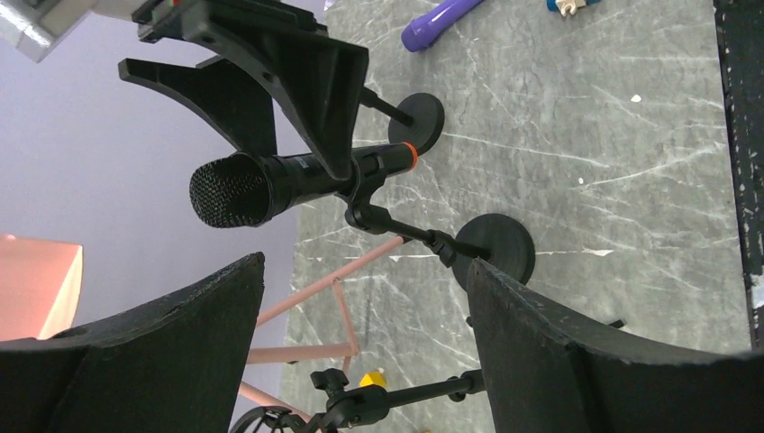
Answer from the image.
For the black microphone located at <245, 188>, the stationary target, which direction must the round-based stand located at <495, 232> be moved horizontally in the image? Left
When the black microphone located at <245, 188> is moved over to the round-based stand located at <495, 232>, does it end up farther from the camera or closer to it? Farther
